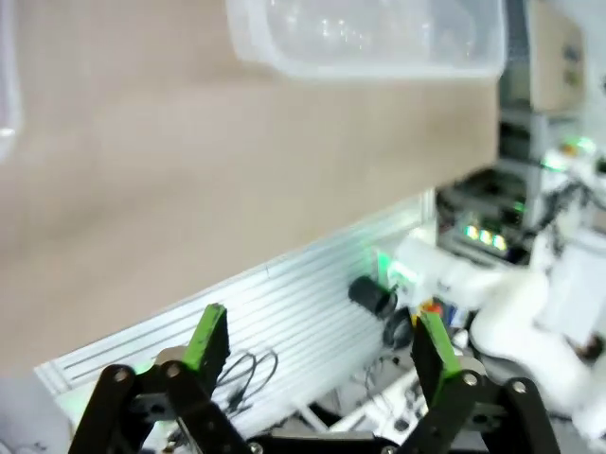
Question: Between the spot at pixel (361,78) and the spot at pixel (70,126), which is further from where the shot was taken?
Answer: the spot at pixel (361,78)

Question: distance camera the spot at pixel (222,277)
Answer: about 483 mm

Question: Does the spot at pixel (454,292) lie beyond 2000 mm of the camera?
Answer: no

